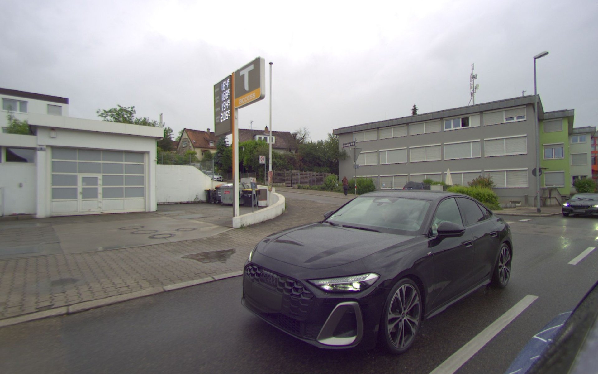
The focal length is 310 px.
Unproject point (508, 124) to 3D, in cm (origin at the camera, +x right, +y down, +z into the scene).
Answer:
(2169, -571, 3141)

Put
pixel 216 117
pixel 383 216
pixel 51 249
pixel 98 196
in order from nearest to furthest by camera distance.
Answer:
1. pixel 383 216
2. pixel 51 249
3. pixel 216 117
4. pixel 98 196

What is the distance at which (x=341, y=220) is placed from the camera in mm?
4463

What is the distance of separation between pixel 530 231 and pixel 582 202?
41.1ft

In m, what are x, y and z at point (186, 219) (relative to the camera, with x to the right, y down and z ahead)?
(-4.34, 1.40, 12.37)

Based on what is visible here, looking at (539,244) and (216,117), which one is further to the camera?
(216,117)

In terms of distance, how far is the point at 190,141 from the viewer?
230ft

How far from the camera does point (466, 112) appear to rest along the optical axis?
33.9m

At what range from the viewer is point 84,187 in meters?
15.3

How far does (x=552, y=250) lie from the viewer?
755 cm

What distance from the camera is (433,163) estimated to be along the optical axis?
36236 millimetres

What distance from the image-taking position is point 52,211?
14.4 meters

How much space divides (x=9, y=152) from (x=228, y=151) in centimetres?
2567

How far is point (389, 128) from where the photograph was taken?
131 feet

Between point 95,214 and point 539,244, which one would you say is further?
point 95,214

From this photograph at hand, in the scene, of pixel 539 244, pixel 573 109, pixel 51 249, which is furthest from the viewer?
pixel 573 109

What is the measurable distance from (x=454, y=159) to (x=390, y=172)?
760cm

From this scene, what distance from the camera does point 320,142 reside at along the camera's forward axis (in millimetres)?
43735

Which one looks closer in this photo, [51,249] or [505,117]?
[51,249]

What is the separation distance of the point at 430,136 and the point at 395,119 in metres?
4.72

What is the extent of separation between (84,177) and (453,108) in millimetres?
34761

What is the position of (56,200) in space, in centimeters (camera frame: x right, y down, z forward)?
(-1122, 77, 1452)

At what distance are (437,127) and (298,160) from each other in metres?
17.5
